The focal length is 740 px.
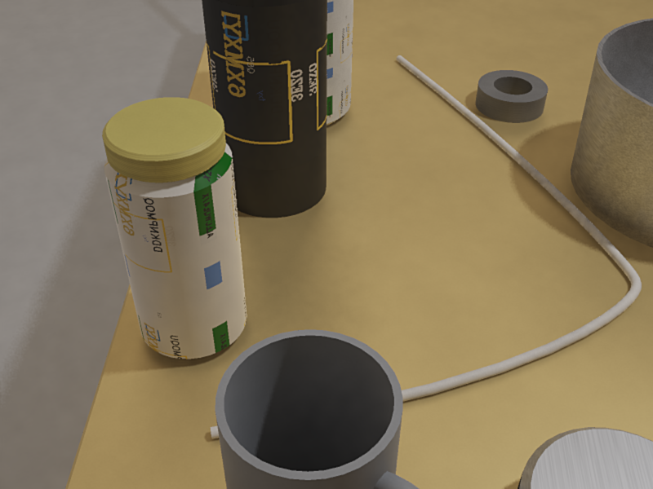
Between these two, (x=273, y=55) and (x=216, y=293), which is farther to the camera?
(x=273, y=55)

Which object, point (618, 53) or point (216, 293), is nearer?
point (216, 293)

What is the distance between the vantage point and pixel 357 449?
0.316 metres

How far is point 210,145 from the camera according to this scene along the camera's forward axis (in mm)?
338

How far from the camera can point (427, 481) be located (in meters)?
0.356

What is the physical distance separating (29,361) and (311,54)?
101.5 cm

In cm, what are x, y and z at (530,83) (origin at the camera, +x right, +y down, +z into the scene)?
(17.2, -13.6, 62.7)

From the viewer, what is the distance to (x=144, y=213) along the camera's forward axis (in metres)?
0.344

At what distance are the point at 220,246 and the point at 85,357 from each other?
39.40 inches

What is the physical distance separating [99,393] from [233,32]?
216 mm

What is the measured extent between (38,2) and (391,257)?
239.2 cm

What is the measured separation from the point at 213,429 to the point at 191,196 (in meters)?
0.119

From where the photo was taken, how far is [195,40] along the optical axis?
2.266 meters

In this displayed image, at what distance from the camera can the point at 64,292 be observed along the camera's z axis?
1.408m

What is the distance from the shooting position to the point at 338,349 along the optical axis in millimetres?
283

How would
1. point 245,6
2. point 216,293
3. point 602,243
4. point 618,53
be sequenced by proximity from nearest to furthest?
1. point 216,293
2. point 245,6
3. point 602,243
4. point 618,53

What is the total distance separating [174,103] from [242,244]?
14.8 cm

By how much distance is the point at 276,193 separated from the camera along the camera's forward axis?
0.501 meters

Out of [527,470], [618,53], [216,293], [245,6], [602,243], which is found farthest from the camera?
[618,53]

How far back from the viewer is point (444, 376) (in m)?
0.406

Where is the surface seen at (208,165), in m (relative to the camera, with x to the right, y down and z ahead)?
(-0.054, -0.036, 0.342)

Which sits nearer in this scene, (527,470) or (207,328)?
(527,470)

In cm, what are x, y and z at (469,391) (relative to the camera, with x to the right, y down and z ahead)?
(7.7, 7.9, 39.8)
